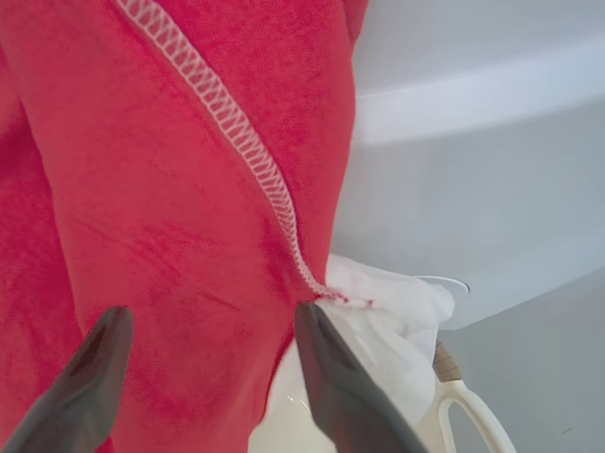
The surface at (303, 262) has a depth from the camera of 14 centimetres.
From the viewpoint of this photo, the surface at (380, 67) is 15 centimetres away.
The z-distance from the camera to the surface at (380, 22) is 14 centimetres.
In this image, the depth of the surface at (287, 425) is roughly 29 centimetres.
The range from the camera to the surface at (368, 46) is 14 centimetres.
From the surface at (380, 67) to the surface at (287, 425) it is 24 centimetres.
The estimated distance from the surface at (303, 262) to the surface at (369, 73) is 7 centimetres.
